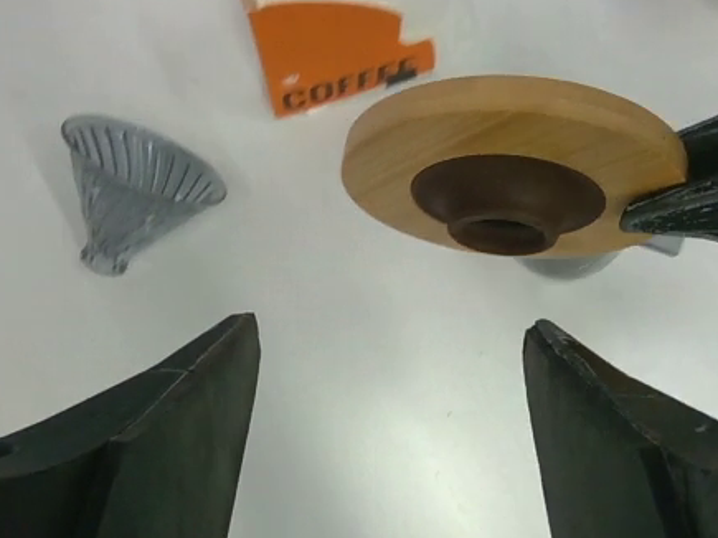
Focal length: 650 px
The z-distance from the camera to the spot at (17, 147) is 19 inches.
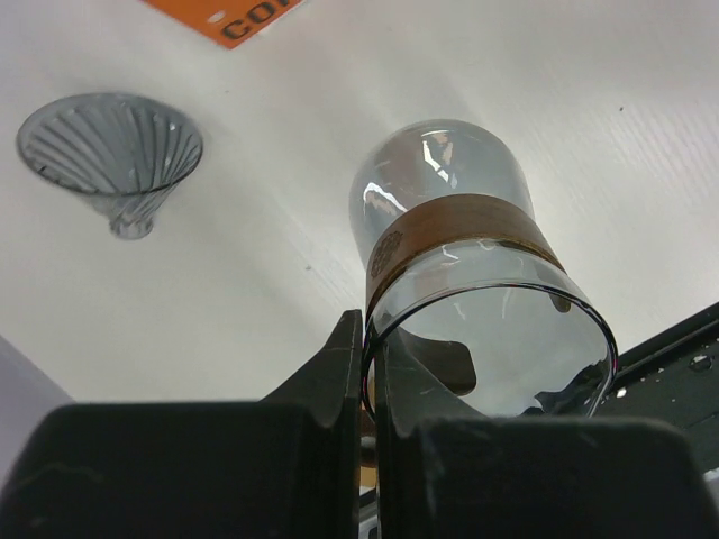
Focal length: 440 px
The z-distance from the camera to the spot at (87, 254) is 15 inches.
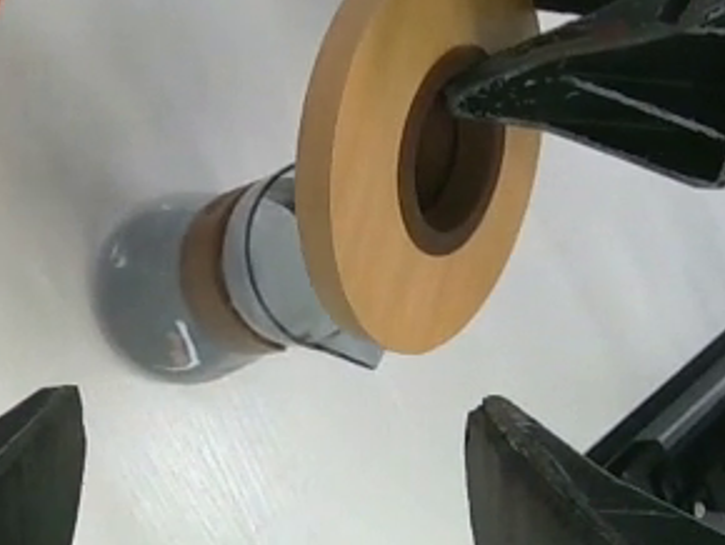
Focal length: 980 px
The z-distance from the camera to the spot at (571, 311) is 24 inches.
